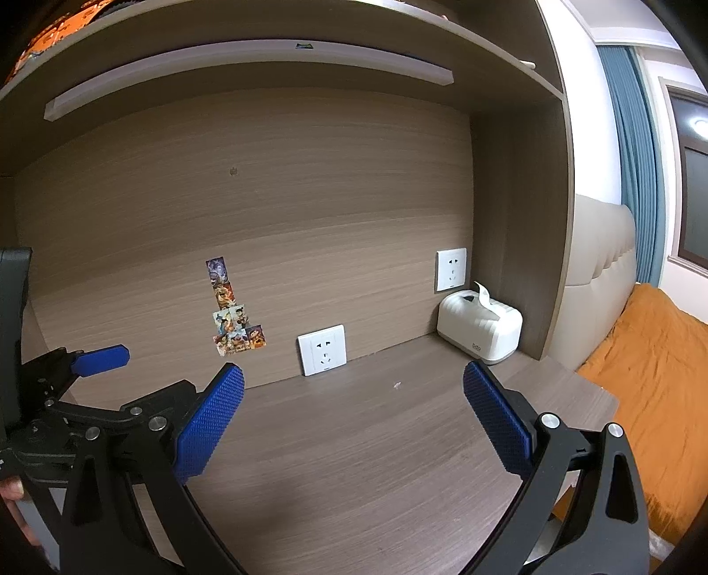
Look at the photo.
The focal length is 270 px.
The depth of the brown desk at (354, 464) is 30.2cm.
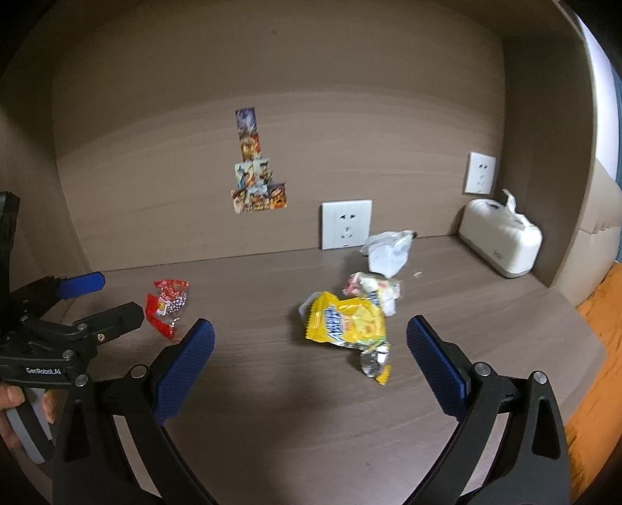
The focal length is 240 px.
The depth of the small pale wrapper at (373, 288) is 27.0cm.
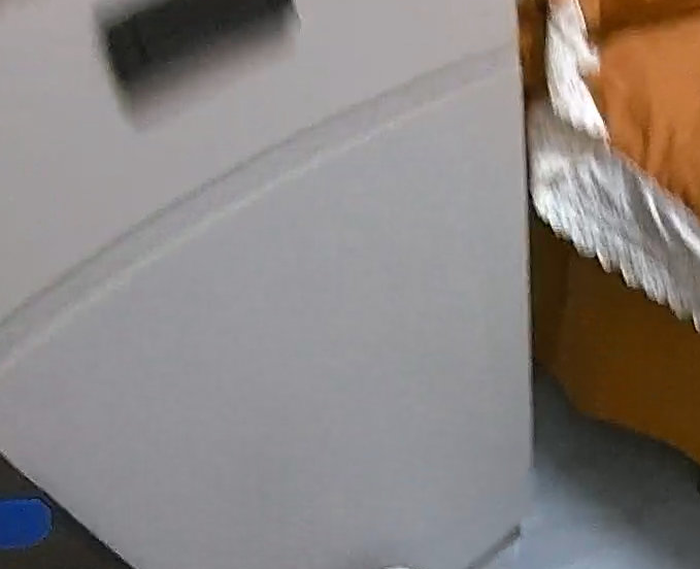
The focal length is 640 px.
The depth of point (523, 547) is 71.0cm.
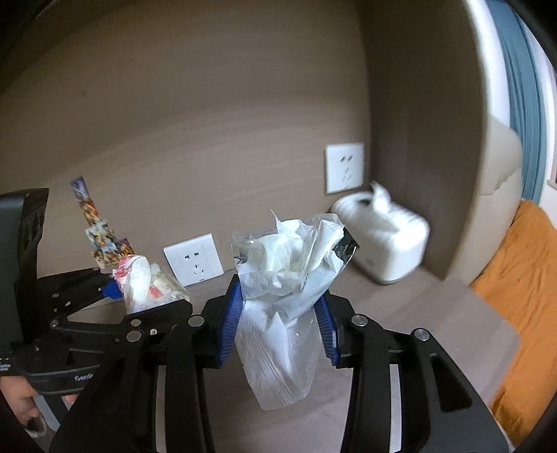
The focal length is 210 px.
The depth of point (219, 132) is 27.1cm.
